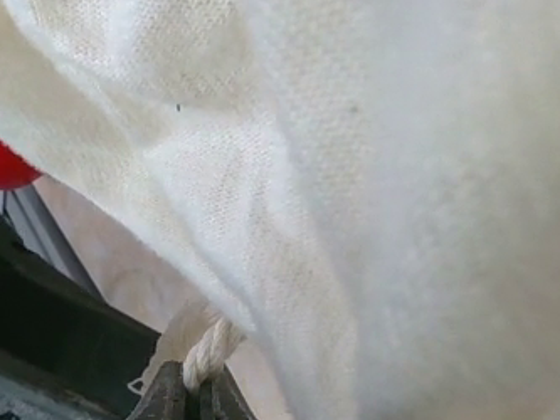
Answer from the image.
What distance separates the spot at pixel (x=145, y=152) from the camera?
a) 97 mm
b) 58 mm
a
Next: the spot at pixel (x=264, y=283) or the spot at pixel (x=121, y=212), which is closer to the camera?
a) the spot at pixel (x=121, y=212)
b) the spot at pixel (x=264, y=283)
b
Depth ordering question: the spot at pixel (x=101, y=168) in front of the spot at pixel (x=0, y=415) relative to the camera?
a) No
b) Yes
b
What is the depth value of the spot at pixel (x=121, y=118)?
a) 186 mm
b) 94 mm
b
